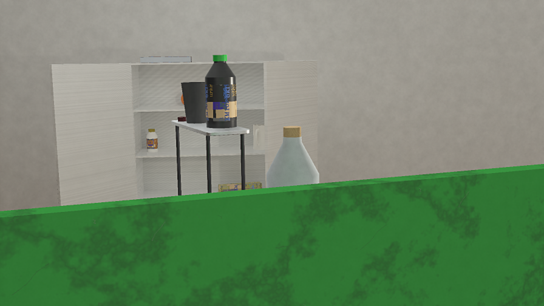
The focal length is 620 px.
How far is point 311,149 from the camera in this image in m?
2.706

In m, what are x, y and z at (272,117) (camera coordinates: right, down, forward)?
(0.004, -0.141, 2.434)

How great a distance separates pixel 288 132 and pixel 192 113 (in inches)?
16.99

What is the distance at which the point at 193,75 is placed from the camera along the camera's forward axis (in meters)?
2.898

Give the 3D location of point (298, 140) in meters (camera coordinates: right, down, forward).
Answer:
(0.043, -0.020, 1.010)

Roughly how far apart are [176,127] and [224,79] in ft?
0.776

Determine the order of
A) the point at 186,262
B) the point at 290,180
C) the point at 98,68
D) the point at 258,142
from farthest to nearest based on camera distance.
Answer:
1. the point at 258,142
2. the point at 98,68
3. the point at 290,180
4. the point at 186,262

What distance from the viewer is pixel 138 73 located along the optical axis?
9.373 feet

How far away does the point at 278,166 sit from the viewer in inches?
39.48

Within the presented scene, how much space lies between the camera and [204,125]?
133.5 centimetres

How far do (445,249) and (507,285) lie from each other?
0.082 meters

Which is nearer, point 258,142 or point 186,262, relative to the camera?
point 186,262

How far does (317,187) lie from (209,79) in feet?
2.656

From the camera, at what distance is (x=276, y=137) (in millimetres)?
2466

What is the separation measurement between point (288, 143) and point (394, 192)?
1.621 ft

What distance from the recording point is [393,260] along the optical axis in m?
0.532

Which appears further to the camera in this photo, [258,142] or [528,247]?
[258,142]

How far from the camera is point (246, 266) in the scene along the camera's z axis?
0.486 m

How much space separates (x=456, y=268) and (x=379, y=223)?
0.093 metres

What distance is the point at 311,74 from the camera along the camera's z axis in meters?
2.660

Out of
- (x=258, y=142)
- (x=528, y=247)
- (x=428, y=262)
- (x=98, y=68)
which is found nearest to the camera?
(x=428, y=262)

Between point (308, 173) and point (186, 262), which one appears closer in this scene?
point (186, 262)

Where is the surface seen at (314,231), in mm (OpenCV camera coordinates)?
(34, 64, 502)
